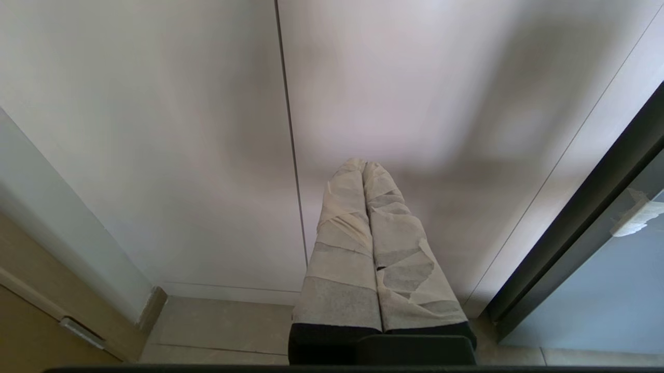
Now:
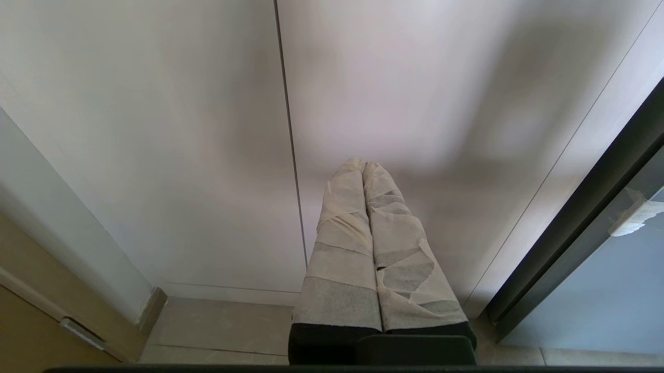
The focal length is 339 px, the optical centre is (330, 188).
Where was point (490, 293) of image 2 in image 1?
[491, 293]
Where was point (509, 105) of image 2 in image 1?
[510, 106]
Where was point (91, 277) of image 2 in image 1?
[91, 276]
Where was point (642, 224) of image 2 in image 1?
[644, 224]
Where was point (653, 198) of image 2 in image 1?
[656, 198]
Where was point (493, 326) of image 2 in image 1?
[494, 325]
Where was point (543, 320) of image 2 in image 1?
[544, 320]
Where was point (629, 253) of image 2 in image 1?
[630, 253]
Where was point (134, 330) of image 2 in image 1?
[134, 329]
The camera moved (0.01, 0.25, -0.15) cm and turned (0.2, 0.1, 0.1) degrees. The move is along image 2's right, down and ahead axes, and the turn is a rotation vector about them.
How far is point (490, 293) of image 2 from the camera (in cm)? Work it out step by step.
Same point in image 1: (491, 293)
Lens distortion: small
Without the rotation = (491, 293) rotated by (-0.2, -0.1, -0.1) degrees = (491, 294)
Shift in x = 491 - 490 = 1 px, too small to triangulate
Depth by eye ≈ 96.8 cm
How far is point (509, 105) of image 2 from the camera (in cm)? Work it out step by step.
Same point in image 1: (510, 106)
Lens distortion: small
Without the rotation = (510, 106) rotated by (-0.2, -0.1, -0.1) degrees = (509, 107)
Shift in y = 107 - 105 = 2 px, too small to triangulate
Depth by eye ≈ 51.5 cm
